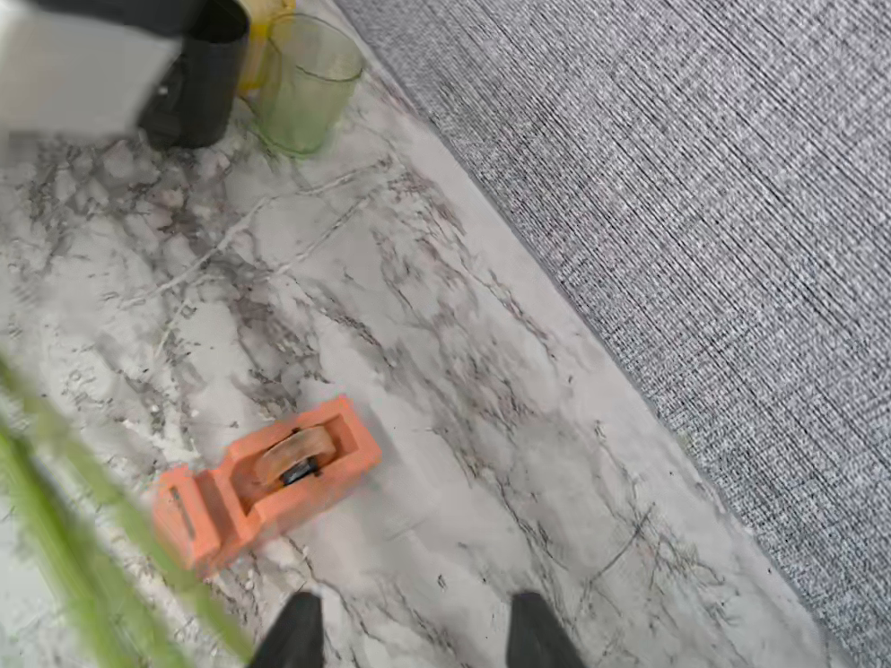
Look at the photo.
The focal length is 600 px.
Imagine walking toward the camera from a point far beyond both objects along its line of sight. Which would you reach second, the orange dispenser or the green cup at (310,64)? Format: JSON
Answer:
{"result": "the orange dispenser"}
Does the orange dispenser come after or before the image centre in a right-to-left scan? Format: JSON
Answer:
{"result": "after"}
